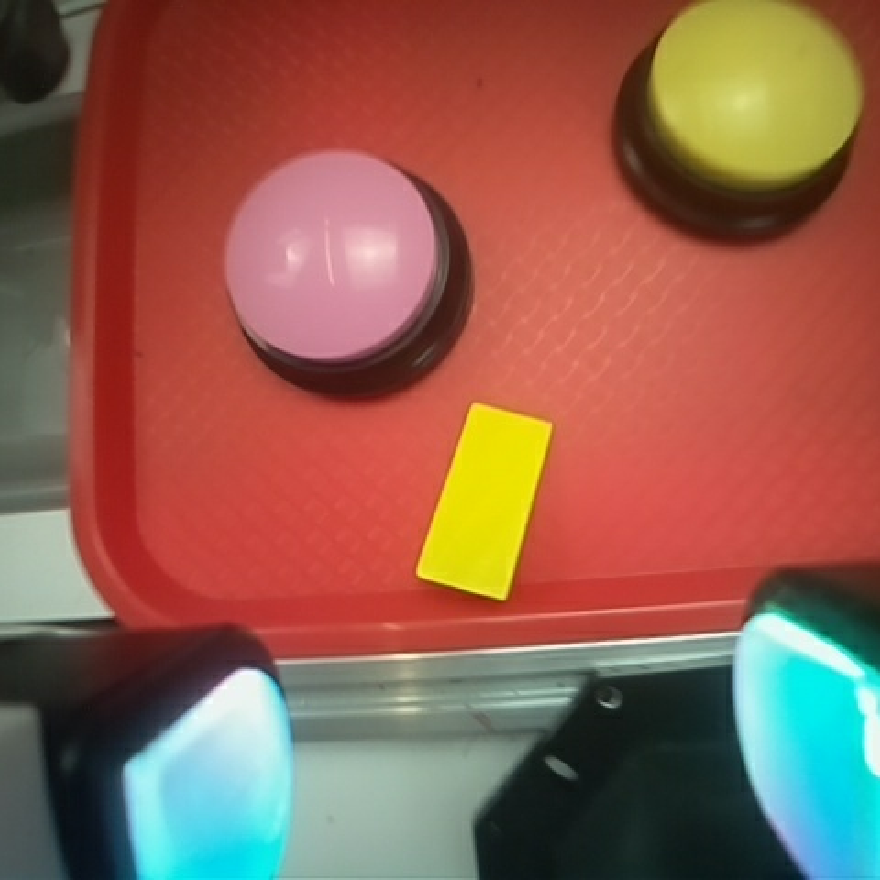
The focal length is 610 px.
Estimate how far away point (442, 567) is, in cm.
20.6
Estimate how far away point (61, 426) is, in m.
0.240
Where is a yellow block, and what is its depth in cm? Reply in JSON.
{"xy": [470, 554], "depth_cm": 20.6}
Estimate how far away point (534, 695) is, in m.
0.222
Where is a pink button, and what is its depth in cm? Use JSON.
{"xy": [332, 255], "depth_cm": 19.5}
